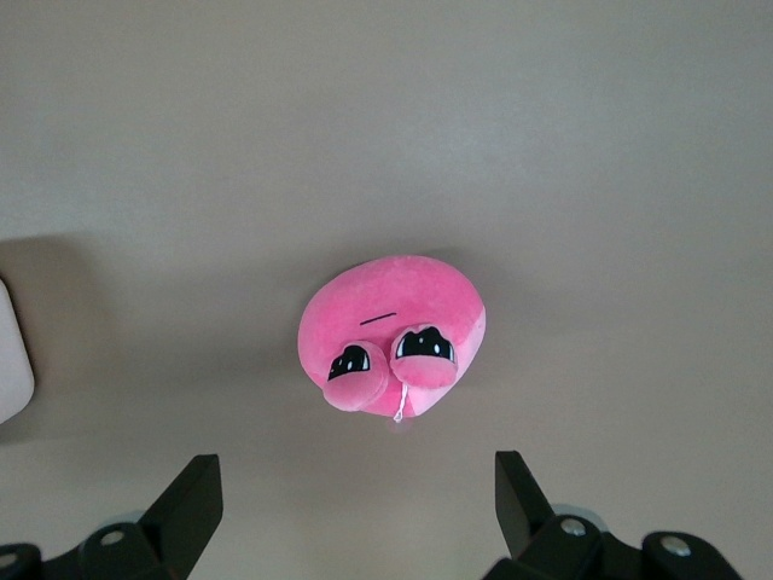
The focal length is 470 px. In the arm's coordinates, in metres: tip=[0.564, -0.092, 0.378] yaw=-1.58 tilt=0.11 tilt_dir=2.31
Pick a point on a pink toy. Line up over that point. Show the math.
Pink toy: pixel (390, 335)
Going straight down, the gripper lands at: (397, 302)
Gap right in the picture ≈ -0.005 m
Gap up in the picture ≈ -0.025 m
Picture right, in the arm's axes = (cos(yaw), sin(yaw)) = (cos(-1.58), sin(-1.58)) = (-0.009, -1.000)
Picture up, in the arm's axes = (-sin(yaw), cos(yaw)) = (1.000, -0.009)
Move = gap right * picture right + gap up * picture up = -0.005 * (-0.009, -1.000) + (-0.025) * (1.000, -0.009) = (-0.025, 0.005) m
Goal = tip + move = (0.564, -0.092) + (-0.025, 0.005) = (0.539, -0.087) m
Distance to move = sqrt((-0.025)^2 + 0.005^2) = 0.025 m
Lined up before the move (within 0.02 m)? 0.025 >= 0.02, so no
